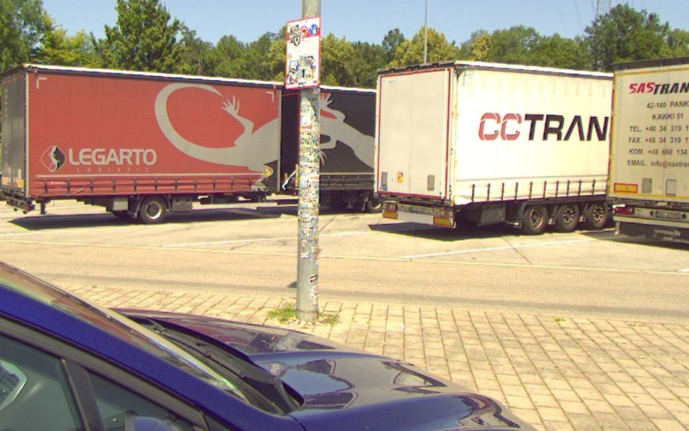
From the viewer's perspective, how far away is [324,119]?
22.2 metres

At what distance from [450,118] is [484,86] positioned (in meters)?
1.28

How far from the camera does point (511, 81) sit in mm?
17654

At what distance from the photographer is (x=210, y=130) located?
19542 mm

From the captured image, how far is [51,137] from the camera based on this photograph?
54.1ft

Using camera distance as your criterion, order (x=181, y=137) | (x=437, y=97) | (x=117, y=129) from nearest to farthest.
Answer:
(x=437, y=97)
(x=117, y=129)
(x=181, y=137)

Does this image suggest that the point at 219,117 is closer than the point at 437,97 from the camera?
No

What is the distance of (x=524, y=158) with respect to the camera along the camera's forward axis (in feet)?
60.0

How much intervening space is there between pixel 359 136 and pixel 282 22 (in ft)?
54.8

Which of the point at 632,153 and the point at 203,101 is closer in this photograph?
the point at 632,153

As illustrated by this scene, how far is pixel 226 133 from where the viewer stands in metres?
19.9

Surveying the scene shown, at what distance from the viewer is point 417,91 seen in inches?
669

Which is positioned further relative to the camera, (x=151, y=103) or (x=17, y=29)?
(x=17, y=29)

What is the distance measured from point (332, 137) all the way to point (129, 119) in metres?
7.11

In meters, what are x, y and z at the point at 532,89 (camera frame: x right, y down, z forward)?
(4.54, -3.04, 18.22)

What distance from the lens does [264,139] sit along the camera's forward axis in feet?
68.3

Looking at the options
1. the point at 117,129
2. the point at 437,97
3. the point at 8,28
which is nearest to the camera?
the point at 437,97

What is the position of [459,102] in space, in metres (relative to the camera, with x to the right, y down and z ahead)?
(2.56, -2.51, 16.58)

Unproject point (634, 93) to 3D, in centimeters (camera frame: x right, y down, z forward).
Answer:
(645, -271, 1716)

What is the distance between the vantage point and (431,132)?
16.8 metres

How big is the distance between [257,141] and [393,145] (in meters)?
4.71

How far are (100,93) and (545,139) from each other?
1146 cm

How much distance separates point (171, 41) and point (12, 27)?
10199 millimetres
